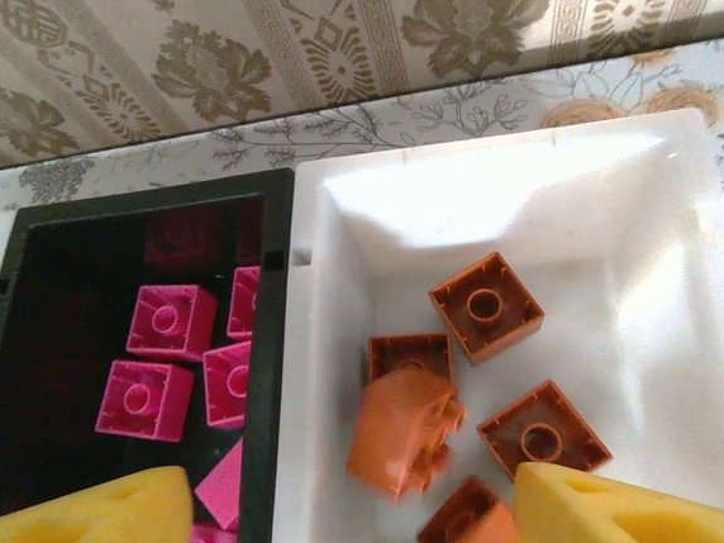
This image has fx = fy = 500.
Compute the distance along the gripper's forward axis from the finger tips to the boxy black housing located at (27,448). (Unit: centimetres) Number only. 7
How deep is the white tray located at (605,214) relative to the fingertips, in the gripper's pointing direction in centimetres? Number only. 9
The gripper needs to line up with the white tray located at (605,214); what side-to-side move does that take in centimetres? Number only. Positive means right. 9
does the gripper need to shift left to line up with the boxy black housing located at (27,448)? Yes.
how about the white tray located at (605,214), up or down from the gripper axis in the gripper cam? up
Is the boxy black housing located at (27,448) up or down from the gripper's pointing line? down
